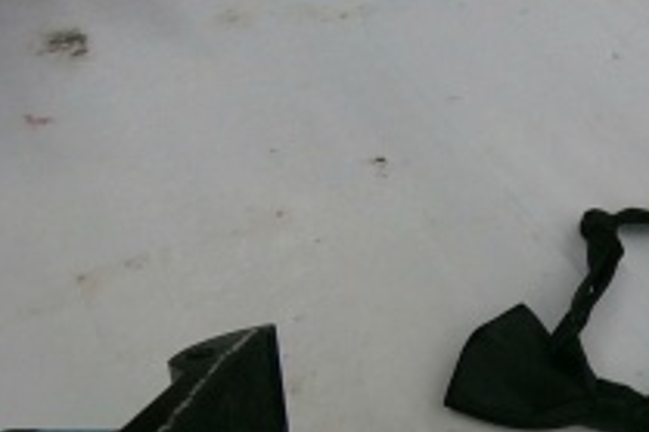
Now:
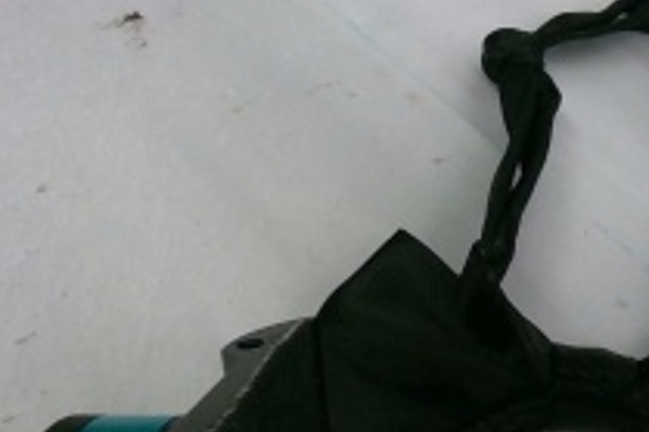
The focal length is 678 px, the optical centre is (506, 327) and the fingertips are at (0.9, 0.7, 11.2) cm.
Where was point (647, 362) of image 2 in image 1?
out of view
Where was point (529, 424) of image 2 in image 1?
[579, 415]
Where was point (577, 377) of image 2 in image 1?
[611, 395]
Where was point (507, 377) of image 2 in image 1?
[570, 388]
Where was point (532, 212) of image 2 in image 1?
[596, 313]
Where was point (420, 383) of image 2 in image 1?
[520, 382]
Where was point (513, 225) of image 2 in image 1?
[588, 310]
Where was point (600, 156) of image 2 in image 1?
[641, 292]
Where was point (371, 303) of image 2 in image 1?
[500, 336]
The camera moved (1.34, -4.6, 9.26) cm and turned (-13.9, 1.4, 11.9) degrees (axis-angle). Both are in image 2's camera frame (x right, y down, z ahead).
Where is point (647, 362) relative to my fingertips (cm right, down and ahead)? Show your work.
Match in image 1: out of view, so can't triangulate
Depth by eye ≈ 12.3 cm
Right of the camera = (x - centre x) · depth / focal length = (647 - 506) · 12.3 / 678 = 2.6 cm
Down from the camera = (y - centre y) · depth / focal length = (362 - 327) · 12.3 / 678 = 0.6 cm
Offset = (right, down, depth) - fingertips = (2.6, 0.6, 12.3) - (0.9, 0.7, 11.2) = (1.7, -0.1, 1.1) cm
If I closed now, would that point be between the fingertips? maybe
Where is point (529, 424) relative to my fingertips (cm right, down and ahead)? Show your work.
Match in image 1: (579, 415)
Lens distortion: small
Without the rotation = (579, 415) rotated by (13.9, -1.4, -11.9) degrees = (562, 236)
Shift in y = 236 - 424 = -188 px
Pixels from centre = 236 - 327 = -91 px
Depth = (focal length · move down - pixels from centre · move ahead) / shift = (678 · (-4.6) - (-91) · 9.26) / (-188) = (-3118.8 - (-842.66)) / (-188) = -2276.14 / (-188) = 12.1 cm
Right of the camera = (x - centre x) · depth / focal length = (529 - 506) · 12.1 / 678 = 0.4 cm
Down from the camera = (y - centre y) · depth / focal length = (424 - 327) · 12.1 / 678 = 1.7 cm
Offset = (right, down, depth) - fingertips = (0.4, 1.7, 12.1) - (0.9, 0.7, 11.2) = (-0.5, 1.0, 0.9) cm
If I closed now, would that point be between the fingertips? maybe
